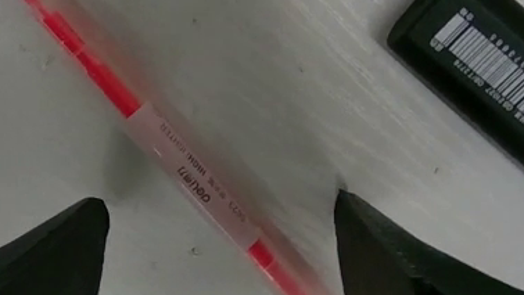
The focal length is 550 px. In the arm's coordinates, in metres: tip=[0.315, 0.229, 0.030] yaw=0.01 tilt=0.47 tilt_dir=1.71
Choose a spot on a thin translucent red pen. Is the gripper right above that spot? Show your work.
Thin translucent red pen: pixel (167, 150)
Going straight down, the gripper lands at: (220, 207)
Gap right in the picture ≈ -0.014 m
Gap up in the picture ≈ 0.018 m
Picture right, in the arm's axes = (cos(yaw), sin(yaw)) = (cos(0.01), sin(0.01)) = (1.000, 0.010)
Picture up, in the arm's axes = (-sin(yaw), cos(yaw)) = (-0.010, 1.000)
Move = gap right × picture right + gap up × picture up = -0.014 × (1.000, 0.010) + 0.018 × (-0.010, 1.000) = (-0.014, 0.018) m
Goal = tip + move = (0.315, 0.229) + (-0.014, 0.018) = (0.301, 0.247) m
Distance to move = √((-0.014)² + 0.018²) = 0.023 m
Lined up (within 0.02 m)? 0.023 ≥ 0.02, so no
